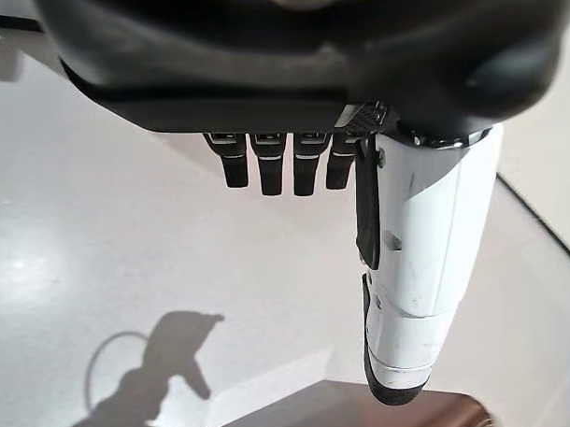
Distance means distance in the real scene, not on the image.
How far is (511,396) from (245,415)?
71.5 cm

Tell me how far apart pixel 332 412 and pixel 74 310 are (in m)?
0.512

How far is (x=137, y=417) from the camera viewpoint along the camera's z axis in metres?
0.490

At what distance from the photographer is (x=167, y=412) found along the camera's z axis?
0.506m

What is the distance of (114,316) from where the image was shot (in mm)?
545

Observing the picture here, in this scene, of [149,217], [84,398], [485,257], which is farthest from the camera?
[485,257]

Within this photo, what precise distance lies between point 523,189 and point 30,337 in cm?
158.2

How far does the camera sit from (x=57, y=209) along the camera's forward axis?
1.959 feet

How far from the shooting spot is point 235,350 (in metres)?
0.591

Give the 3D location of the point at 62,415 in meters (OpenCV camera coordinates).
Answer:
(-0.332, 0.301, 0.459)

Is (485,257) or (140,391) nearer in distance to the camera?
(140,391)

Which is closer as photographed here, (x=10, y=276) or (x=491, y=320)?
(x=10, y=276)

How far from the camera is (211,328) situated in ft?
1.950

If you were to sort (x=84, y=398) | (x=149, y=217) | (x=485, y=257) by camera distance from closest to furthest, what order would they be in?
(x=84, y=398) < (x=149, y=217) < (x=485, y=257)

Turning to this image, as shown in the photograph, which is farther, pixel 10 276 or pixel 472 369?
pixel 472 369

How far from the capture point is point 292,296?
687 millimetres

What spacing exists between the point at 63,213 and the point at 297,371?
554 mm

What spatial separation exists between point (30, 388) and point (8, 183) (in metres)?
0.371

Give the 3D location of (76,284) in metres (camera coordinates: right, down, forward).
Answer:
(-0.370, 0.126, 0.547)

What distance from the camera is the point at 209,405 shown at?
53.2 centimetres

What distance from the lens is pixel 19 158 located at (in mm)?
616

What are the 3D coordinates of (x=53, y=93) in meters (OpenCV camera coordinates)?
(-0.535, -0.277, 0.713)

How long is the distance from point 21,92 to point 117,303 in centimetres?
53.1
